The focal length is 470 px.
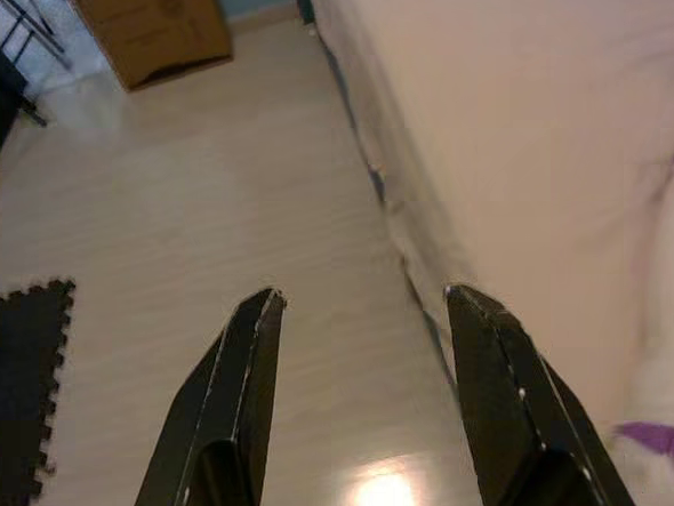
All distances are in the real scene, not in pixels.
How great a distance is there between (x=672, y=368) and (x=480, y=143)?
1.124 ft

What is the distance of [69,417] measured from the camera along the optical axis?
3.304 feet

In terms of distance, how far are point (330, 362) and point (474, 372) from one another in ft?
2.831

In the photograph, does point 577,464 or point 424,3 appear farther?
point 424,3

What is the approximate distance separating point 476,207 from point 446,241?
55 mm

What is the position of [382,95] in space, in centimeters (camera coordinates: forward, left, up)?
(74.6, -7.1, 24.8)

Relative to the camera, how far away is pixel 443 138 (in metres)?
0.633

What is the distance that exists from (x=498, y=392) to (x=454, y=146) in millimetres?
577

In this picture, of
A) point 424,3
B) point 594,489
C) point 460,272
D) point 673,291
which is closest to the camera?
point 594,489

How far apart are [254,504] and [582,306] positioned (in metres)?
0.464

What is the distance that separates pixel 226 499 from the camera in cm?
7.3

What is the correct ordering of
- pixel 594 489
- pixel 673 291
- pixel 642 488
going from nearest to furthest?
pixel 594 489 < pixel 642 488 < pixel 673 291

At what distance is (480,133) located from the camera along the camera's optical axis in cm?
62.5

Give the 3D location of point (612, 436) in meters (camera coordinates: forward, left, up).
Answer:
(0.381, -0.224, -0.149)

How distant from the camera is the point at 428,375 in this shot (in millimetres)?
881

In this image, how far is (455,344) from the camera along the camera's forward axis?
0.352ft

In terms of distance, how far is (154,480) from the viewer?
0.208ft

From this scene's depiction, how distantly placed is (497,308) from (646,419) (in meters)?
0.369

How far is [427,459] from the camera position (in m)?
0.808

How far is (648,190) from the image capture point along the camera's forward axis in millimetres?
535

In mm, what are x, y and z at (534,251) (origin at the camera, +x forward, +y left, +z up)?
(516, -215, 1)

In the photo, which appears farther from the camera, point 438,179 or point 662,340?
point 438,179

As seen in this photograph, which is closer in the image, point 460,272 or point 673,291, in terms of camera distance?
point 673,291
